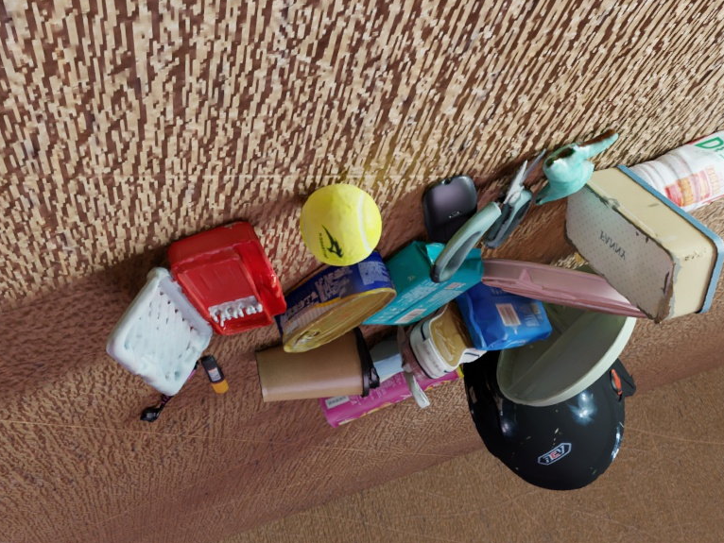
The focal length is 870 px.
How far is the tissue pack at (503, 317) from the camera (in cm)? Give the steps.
Edge pixels: (461, 315), (547, 315)
Physical size across the line of sight ≈ 10.8 cm
Size in pixels = 547 − 461 = 86 px
Depth = focal length × physical size ÷ size in pixels = 870 × 10.8 ÷ 86 = 109.3 cm
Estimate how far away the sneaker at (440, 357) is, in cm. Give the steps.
Edge pixels: (410, 388), (485, 352)
Physical size across the line of sight ≈ 10.2 cm
Size in pixels = √((485 − 410)² + (388 − 352)²) = 83 px
Depth = focal length × physical size ÷ size in pixels = 870 × 10.2 ÷ 83 = 106.9 cm
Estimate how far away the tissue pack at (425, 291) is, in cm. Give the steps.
Edge pixels: (363, 323), (481, 249)
Physical size across the line of sight ≈ 14.8 cm
Size in pixels = √((481 − 363)² + (323 − 249)²) = 139 px
Depth = focal length × physical size ÷ size in pixels = 870 × 14.8 ÷ 139 = 92.6 cm
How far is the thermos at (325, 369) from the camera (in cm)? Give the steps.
Edge pixels: (260, 385), (371, 359)
Physical size across the line of sight ≈ 13.8 cm
Size in pixels = √((371 − 260)² + (385 − 359)²) = 114 px
Depth = focal length × physical size ÷ size in pixels = 870 × 13.8 ÷ 114 = 105.3 cm
